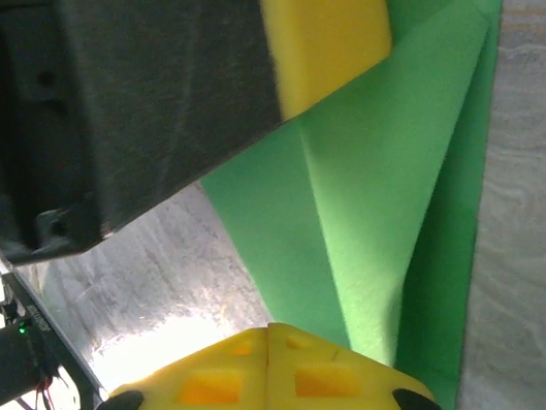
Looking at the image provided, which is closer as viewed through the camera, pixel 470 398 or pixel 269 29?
pixel 269 29

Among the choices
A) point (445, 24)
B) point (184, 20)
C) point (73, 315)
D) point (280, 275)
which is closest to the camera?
point (184, 20)

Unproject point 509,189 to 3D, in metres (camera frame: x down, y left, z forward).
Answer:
(-0.003, -0.047, 0.081)

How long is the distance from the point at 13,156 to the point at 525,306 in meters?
0.10

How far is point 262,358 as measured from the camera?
0.07m

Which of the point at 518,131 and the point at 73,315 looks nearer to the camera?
the point at 518,131

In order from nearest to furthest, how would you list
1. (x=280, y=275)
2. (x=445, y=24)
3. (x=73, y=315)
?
(x=445, y=24) → (x=280, y=275) → (x=73, y=315)

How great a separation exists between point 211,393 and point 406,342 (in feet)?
0.18

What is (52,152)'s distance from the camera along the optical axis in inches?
2.62

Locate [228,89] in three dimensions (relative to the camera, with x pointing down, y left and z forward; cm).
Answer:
(-1.8, 0.7, 6.3)

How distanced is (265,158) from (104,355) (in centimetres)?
21.0

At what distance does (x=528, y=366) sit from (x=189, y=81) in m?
0.09

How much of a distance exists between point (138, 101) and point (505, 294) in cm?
8.1

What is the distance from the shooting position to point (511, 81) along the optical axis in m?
0.08

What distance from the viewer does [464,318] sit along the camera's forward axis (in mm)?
93

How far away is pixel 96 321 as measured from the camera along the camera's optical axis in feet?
0.87

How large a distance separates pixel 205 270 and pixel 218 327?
0.02m

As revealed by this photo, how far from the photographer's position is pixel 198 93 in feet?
0.20

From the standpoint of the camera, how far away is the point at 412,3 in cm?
8.6

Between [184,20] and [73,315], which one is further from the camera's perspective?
[73,315]

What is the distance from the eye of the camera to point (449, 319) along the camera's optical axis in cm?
9.5

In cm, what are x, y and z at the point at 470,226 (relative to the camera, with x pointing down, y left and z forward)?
(0.5, -4.2, 8.8)

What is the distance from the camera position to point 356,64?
0.08 m
